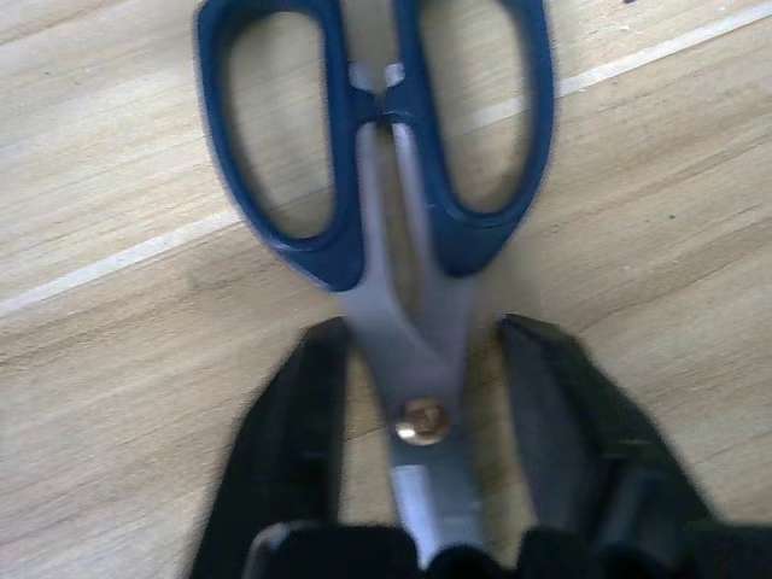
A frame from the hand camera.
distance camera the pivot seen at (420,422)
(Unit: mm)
Somewhere near 99 mm.
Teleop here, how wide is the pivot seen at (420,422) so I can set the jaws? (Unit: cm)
Looks like 1 cm.
